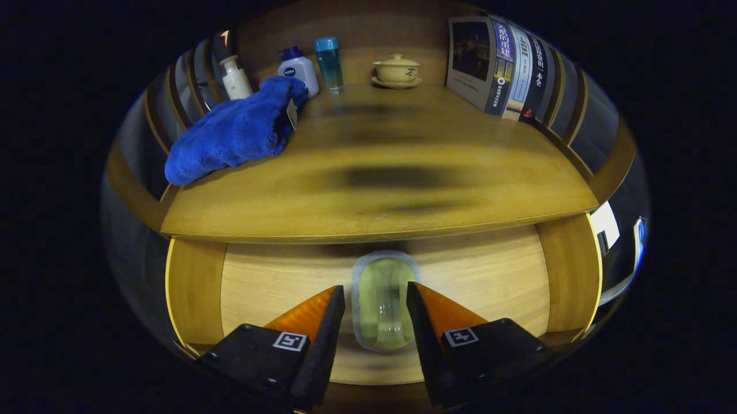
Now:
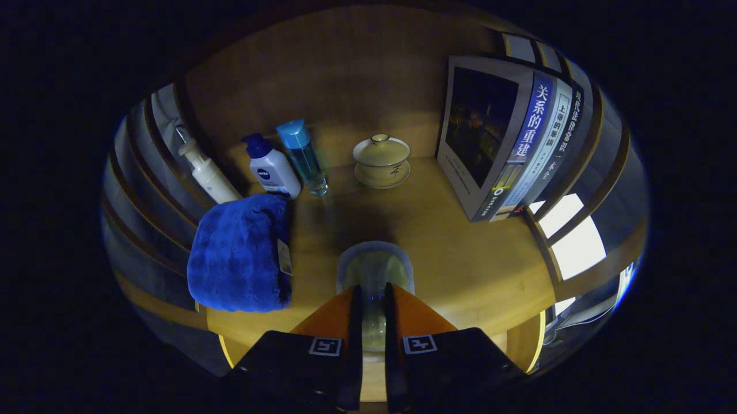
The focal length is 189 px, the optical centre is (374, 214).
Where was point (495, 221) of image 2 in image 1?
[507, 118]
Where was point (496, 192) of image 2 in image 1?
[499, 81]
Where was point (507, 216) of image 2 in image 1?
[518, 118]
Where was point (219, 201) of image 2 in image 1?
[235, 98]
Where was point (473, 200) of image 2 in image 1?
[481, 94]
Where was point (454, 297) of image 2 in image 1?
[487, 154]
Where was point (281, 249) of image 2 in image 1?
[291, 109]
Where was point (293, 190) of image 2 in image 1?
[312, 89]
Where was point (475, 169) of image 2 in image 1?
[478, 73]
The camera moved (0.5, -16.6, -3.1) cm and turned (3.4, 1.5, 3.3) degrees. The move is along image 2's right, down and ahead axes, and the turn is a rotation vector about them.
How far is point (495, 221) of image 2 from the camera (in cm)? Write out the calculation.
Same point in image 1: (507, 118)
Lens distortion: too large to triangulate
Depth ~ 23.5 cm
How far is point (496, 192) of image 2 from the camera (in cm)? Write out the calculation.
Same point in image 1: (499, 81)
Lens distortion: too large to triangulate
Depth ~ 18.2 cm
